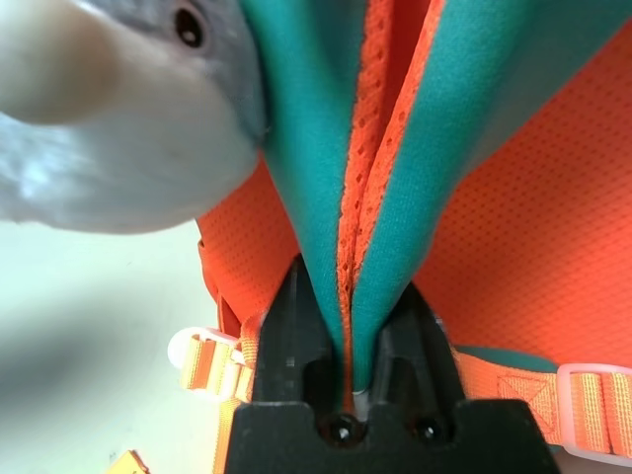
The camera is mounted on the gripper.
From the camera's viewpoint, the closer of the spot at (121, 450) and the spot at (439, 64) is the spot at (439, 64).
The photo places the spot at (364, 143) at a depth of 8 cm.
In this image, the depth of the spot at (175, 69) is roughly 7 cm.
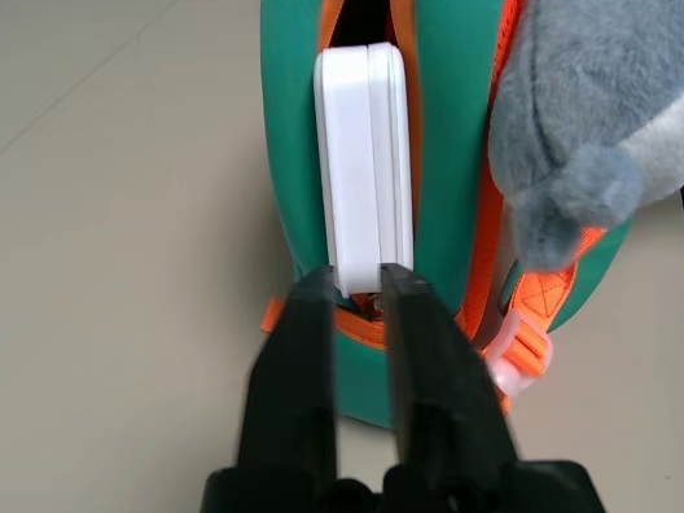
From the camera's viewpoint, the closer of the spot at (318, 179) and the spot at (577, 9) is the spot at (577, 9).
The photo places the spot at (434, 200) at a depth of 19 cm.
In this image, the depth of the spot at (522, 385) is roughly 25 cm.
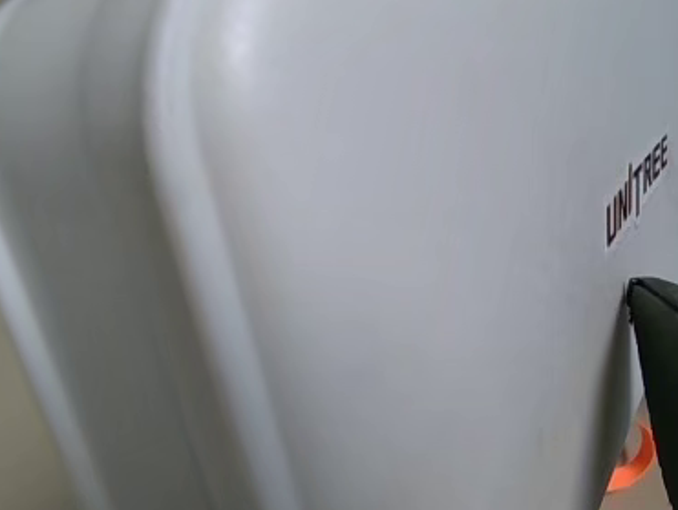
From the camera's viewpoint, the closer of the spot at (313, 315) and the spot at (527, 105) is the spot at (313, 315).
The photo places the spot at (302, 244) at a depth of 6 cm.
In this image, the depth of the spot at (549, 185) is roughly 10 cm.
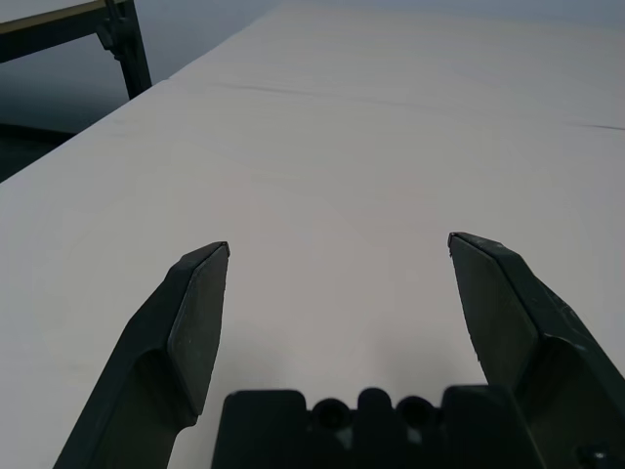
From the camera's viewpoint, the closer of the spot at (475, 264) and the spot at (376, 398) is the spot at (376, 398).
The photo places the spot at (590, 425) at a depth of 7 cm.
In this image, the depth of the spot at (588, 442) is roughly 7 cm.
